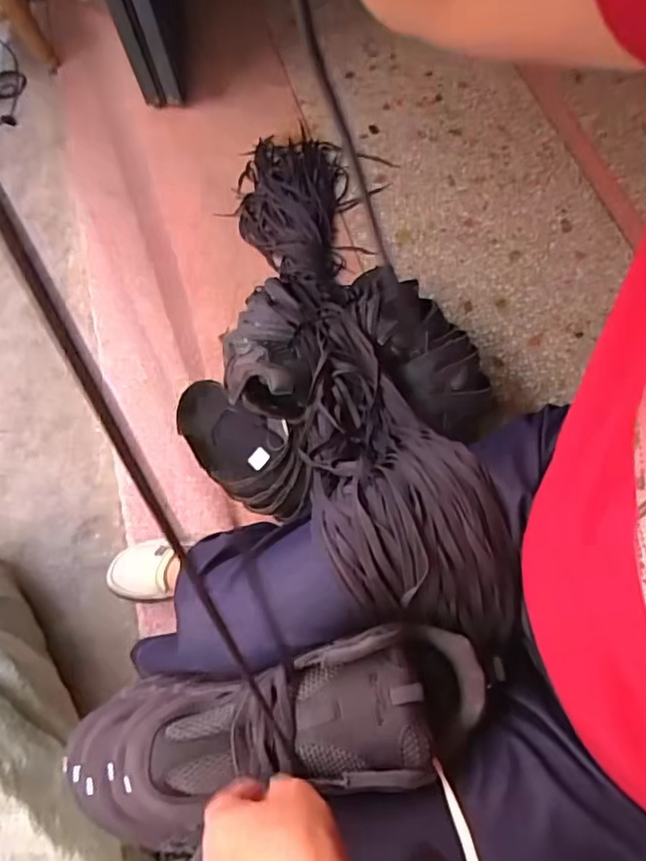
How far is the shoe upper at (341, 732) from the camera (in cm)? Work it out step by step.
Endpoints: (68, 785), (488, 692)
True size ≈ 31.3 cm
Apparent size = √((488 − 68)² + (785 − 692)²) = 430 px
Focal length ≈ 580 px
Depth = focal length × true size / apparent size = 580 × 31.3 / 430 = 42.2 cm
